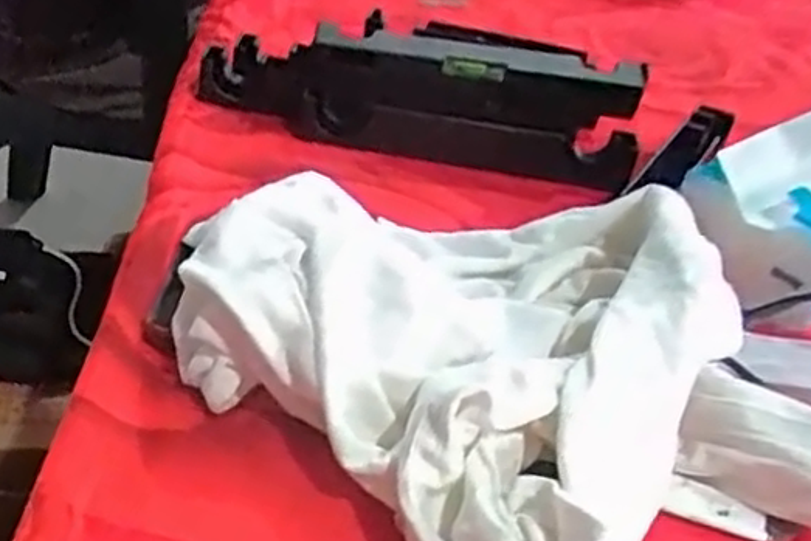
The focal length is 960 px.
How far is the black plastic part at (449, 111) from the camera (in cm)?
59.6
